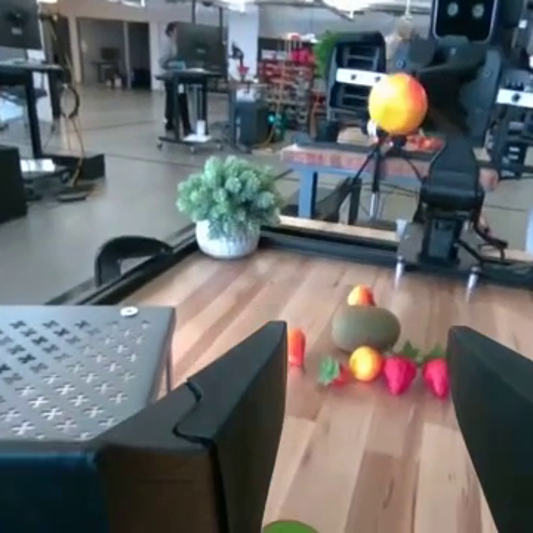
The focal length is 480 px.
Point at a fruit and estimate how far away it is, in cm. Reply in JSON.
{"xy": [367, 326], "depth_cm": 49.4}
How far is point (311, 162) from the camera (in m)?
1.851
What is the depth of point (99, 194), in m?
4.233
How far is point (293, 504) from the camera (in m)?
0.329
